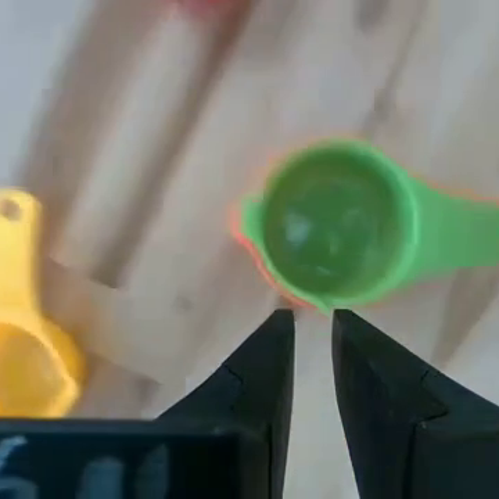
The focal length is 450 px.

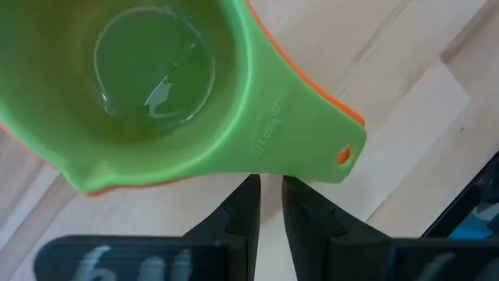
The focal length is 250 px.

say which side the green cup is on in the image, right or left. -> left
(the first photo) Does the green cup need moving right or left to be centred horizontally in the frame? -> left
